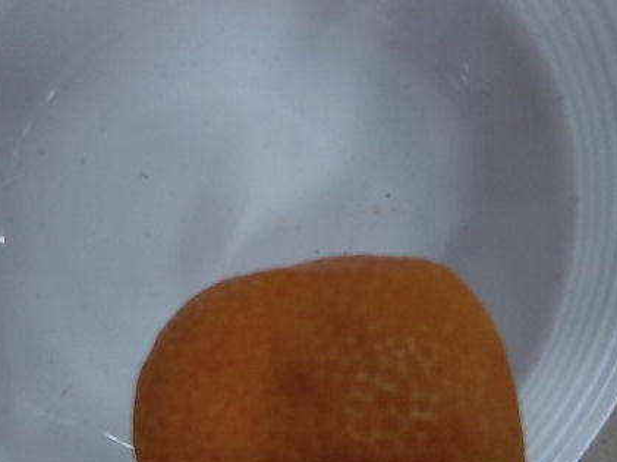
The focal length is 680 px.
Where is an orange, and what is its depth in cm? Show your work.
Pixel: (327, 427)
Opposite edges: (135, 438), (521, 438)
Apparent size = 521 - 135 = 386 px
True size ≈ 7.1 cm
Distance from the camera = focal length · true size / apparent size = 680 · 7.1 / 386 = 12.5 cm
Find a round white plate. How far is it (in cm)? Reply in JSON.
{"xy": [74, 122], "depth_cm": 16.1}
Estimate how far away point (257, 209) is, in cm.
18.3
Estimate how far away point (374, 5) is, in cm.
16.3
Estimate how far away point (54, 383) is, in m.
0.177
